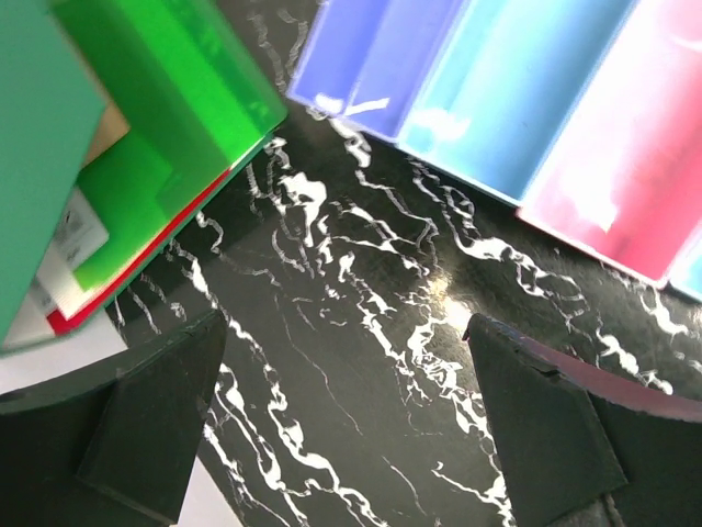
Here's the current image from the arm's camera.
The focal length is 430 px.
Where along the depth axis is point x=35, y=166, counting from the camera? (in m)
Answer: about 0.244 meters
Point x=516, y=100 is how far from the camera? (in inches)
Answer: about 10.7 inches
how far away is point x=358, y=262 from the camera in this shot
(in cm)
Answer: about 32.3 centimeters
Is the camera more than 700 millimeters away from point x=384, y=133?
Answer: no
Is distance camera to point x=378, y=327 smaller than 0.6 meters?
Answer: yes
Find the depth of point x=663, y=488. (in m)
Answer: about 0.060 meters
